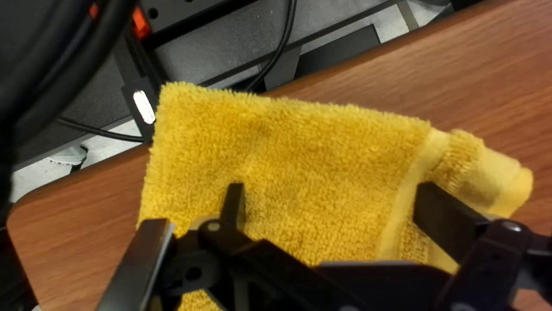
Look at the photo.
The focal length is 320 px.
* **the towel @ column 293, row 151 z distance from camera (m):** 0.159
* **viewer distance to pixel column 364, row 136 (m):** 0.153
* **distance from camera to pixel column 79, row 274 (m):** 0.182
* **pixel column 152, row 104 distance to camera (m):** 0.195
